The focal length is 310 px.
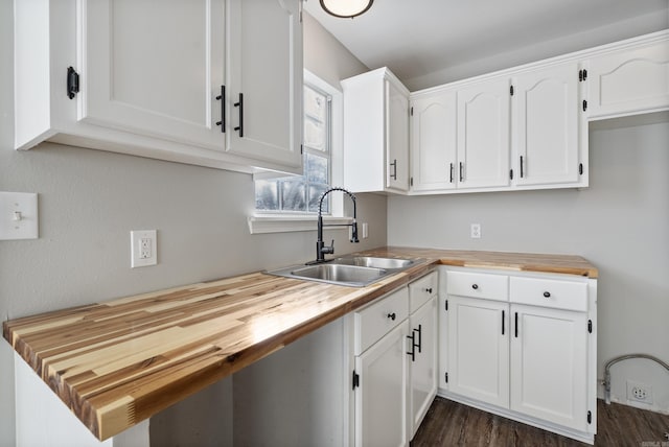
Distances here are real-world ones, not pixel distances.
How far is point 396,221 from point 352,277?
1236 millimetres

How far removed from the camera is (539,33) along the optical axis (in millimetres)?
2156

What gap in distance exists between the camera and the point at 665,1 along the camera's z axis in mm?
1859

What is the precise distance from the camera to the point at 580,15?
6.44ft

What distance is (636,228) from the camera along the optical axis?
6.49ft

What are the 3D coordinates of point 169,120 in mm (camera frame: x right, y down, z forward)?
(-450, -281, 854)

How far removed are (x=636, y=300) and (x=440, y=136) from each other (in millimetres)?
1635

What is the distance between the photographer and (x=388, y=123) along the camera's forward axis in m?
2.13

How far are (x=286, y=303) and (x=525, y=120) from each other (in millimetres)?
1957

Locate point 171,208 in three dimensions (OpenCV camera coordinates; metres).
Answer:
(-0.61, -0.06, 1.16)

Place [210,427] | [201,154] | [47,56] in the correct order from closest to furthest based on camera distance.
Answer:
[47,56]
[201,154]
[210,427]

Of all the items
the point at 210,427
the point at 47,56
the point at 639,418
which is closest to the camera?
the point at 47,56

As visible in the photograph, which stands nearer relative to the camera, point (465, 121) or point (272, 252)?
point (272, 252)

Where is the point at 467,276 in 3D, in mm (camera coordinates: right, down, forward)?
(816, 323, 1912)

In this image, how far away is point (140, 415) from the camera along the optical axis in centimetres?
46

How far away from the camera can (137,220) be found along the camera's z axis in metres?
1.06

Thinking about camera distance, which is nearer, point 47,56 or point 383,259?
point 47,56

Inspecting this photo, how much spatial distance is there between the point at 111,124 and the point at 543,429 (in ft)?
7.94

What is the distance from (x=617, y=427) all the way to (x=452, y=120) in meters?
2.12

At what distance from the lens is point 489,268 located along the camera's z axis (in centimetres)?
184

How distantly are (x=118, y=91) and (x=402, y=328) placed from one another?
134 cm

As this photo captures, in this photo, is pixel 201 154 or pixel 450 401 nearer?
pixel 201 154

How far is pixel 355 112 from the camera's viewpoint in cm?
222
